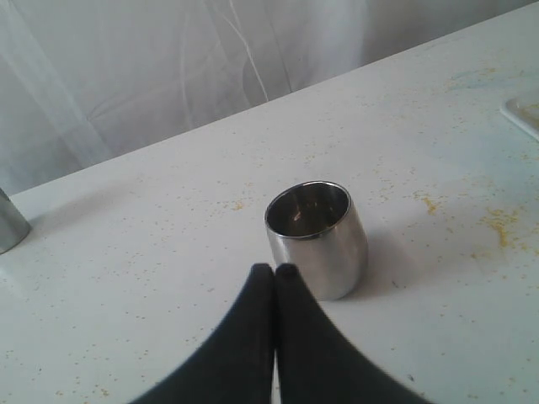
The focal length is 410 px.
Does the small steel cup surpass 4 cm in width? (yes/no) yes
